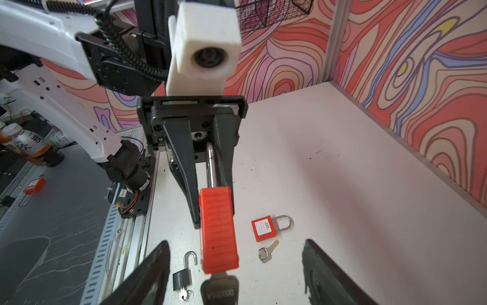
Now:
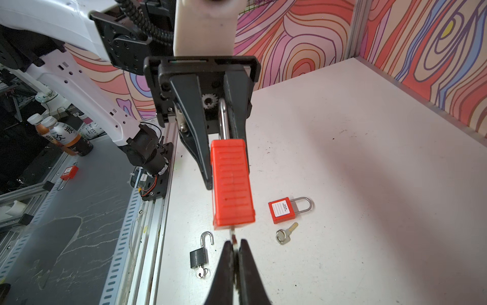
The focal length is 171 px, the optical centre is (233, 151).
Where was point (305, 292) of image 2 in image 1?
out of view
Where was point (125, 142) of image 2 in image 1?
[106, 159]
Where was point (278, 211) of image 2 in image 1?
[261, 230]
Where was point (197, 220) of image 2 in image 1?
[180, 239]
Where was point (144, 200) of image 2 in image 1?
[123, 217]
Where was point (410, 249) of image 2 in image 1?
[374, 263]
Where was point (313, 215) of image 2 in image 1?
[292, 233]
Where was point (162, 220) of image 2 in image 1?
[142, 239]
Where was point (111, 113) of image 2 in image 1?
[91, 130]
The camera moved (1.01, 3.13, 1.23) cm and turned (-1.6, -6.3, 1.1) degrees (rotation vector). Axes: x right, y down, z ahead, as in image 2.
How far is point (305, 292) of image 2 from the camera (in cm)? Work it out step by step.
In image 1: out of view, so can't triangulate
Depth ≈ 28.1 cm
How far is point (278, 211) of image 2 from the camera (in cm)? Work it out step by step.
In image 1: (261, 230)
Lens distortion: small, but non-square pixels can throw off triangulation
Depth ≈ 35.2 cm
